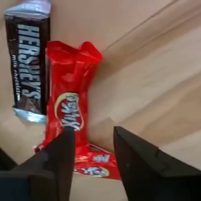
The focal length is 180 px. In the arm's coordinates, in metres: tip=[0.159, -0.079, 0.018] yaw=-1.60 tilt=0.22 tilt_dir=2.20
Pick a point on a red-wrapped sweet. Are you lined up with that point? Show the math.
Red-wrapped sweet: at (68, 106)
Where the gripper would land: (98, 109)
Offset right in the image ≈ -0.019 m
Offset up in the image ≈ 0.008 m
Image right, in the arm's axes = (cos(yaw), sin(yaw)) = (cos(-1.60), sin(-1.60)) = (-0.029, -1.000)
Image up, in the arm's axes = (-sin(yaw), cos(yaw)) = (1.000, -0.029)
Move = offset right × image right + offset up × image up = -0.019 × (-0.029, -1.000) + 0.008 × (1.000, -0.029) = (0.009, 0.019) m
New position = tip + move = (0.159, -0.079) + (0.009, 0.019) = (0.168, -0.060) m
Distance to move = √(0.009² + 0.019²) = 0.021 m
Lined up (within 0.02 m)? 0.021 ≥ 0.02, so no
